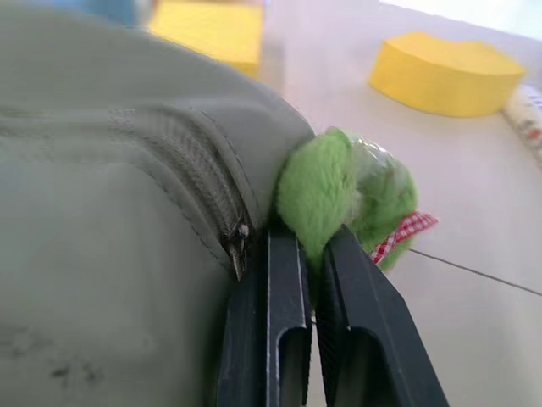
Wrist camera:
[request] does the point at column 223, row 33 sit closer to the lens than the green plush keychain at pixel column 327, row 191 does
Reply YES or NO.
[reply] NO
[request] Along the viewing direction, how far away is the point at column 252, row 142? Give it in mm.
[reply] 79
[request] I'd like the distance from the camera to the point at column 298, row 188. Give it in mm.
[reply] 74
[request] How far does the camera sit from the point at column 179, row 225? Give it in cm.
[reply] 6.8
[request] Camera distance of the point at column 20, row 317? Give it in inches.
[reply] 2.5
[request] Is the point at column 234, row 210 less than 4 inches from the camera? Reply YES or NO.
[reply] YES
